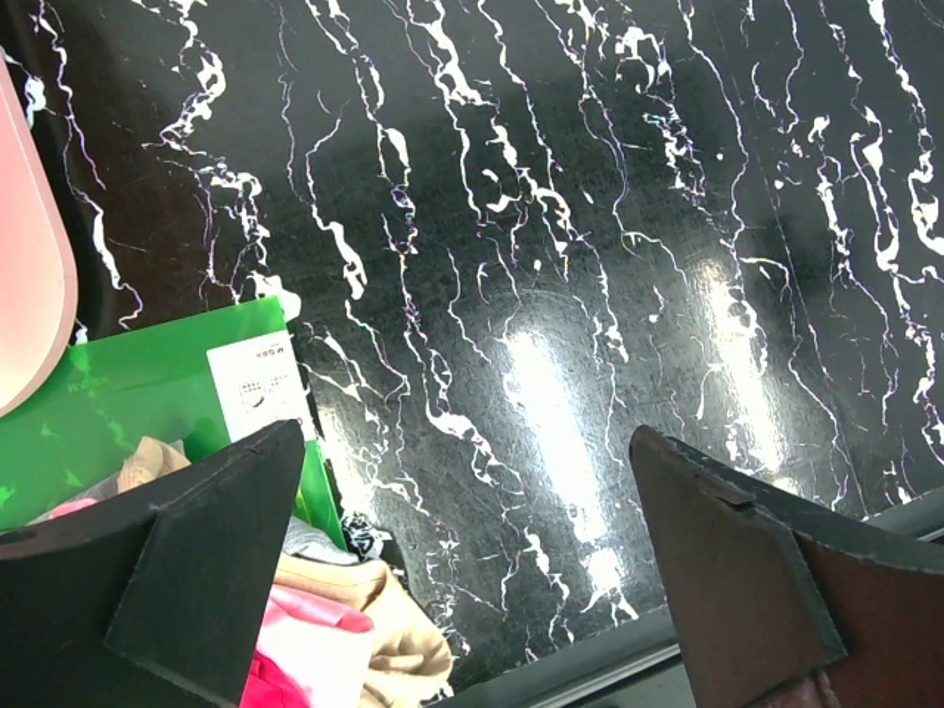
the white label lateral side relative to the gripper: left
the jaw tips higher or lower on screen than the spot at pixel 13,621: higher
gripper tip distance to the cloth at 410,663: 26.7 centimeters
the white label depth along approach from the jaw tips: 14.1 centimeters
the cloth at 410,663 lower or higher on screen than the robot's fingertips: lower
